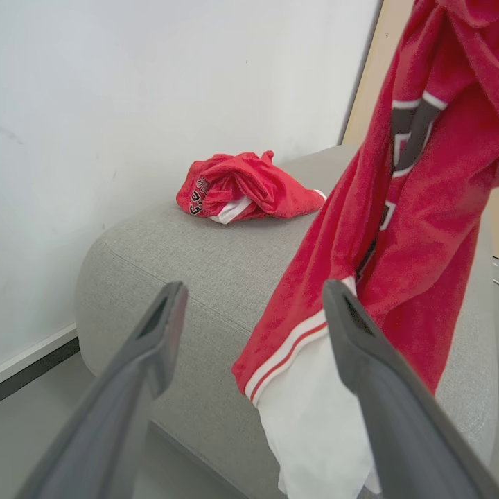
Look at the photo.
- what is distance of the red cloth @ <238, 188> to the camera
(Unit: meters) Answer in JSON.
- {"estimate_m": 0.473}
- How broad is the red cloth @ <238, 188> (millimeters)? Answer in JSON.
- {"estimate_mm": 93}
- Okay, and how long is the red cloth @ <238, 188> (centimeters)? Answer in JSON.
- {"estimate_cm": 18.1}
